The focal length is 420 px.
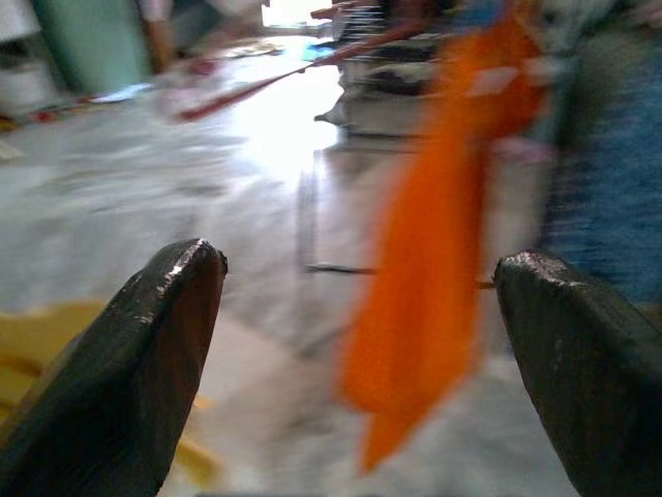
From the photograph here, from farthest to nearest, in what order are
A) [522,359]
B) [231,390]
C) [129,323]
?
[231,390] > [522,359] > [129,323]

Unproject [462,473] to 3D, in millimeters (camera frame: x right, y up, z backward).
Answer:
(247, -426, -782)

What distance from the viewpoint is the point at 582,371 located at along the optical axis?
0.225 ft

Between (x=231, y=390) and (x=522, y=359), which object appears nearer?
(x=522, y=359)

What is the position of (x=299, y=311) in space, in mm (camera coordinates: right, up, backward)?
(-77, -163, -1035)

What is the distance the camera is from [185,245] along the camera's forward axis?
3.53 inches

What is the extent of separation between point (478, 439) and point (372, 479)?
0.22 m

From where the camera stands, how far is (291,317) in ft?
3.35

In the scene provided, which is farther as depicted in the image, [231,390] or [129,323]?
[231,390]

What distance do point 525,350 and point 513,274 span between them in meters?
0.02

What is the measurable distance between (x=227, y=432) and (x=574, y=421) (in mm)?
861

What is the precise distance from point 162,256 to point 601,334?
0.08 metres

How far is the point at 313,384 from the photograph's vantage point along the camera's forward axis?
890mm

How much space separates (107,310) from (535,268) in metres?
0.08

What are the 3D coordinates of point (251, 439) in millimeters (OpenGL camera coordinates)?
(-153, -378, -816)

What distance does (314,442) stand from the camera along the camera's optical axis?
0.81m

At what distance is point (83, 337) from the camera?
0.203 ft

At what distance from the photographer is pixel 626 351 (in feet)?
0.20

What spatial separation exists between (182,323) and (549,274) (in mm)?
69

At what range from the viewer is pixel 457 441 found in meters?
0.82

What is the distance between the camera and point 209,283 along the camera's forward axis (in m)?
0.09

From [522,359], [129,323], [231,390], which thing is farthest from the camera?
[231,390]
